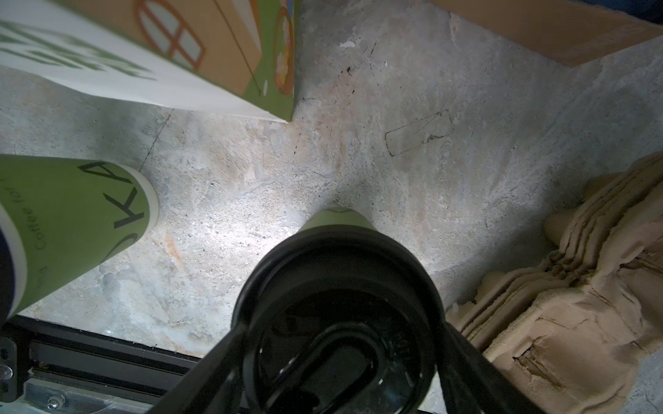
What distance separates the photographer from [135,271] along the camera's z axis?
0.205 metres

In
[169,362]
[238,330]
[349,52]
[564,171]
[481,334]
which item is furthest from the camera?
[169,362]

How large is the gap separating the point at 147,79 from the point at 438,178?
189 millimetres

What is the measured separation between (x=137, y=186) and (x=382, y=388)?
0.671ft

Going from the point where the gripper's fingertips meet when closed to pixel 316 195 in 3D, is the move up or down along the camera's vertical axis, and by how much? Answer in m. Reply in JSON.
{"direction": "up", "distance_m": 0.057}

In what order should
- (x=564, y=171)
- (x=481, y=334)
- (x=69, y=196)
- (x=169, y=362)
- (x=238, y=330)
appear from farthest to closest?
(x=169, y=362) > (x=564, y=171) > (x=481, y=334) > (x=69, y=196) > (x=238, y=330)

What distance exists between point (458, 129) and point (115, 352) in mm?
361

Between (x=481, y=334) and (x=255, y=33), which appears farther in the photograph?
(x=481, y=334)

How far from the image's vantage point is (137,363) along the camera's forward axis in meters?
0.223

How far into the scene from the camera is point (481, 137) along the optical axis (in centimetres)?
18.9

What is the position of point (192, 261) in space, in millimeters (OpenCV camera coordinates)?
(-130, 48, 204)

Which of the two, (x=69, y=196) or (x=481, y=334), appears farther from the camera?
(x=481, y=334)

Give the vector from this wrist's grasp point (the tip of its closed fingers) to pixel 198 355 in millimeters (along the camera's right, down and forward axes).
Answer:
(-136, 85, 128)

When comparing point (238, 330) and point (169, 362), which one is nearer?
point (238, 330)

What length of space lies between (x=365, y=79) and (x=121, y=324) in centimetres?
29.7

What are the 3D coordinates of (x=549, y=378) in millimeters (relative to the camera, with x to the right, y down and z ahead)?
(160, 125, 178)

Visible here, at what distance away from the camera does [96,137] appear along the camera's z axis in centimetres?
18.3

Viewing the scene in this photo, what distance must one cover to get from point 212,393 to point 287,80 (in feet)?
0.499

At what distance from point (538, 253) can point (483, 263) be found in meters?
0.049

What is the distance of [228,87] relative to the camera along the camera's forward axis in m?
0.083

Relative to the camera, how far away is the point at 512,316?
0.148 m

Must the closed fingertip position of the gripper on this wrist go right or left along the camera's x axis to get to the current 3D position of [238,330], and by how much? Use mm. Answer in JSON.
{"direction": "left", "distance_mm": 36}

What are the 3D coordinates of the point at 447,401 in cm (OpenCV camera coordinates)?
(4.0, 7.0, 8.8)

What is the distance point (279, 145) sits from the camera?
7.37 inches

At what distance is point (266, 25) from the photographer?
0.347 feet

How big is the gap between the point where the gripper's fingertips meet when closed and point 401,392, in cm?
2.8

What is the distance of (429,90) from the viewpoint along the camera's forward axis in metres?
0.181
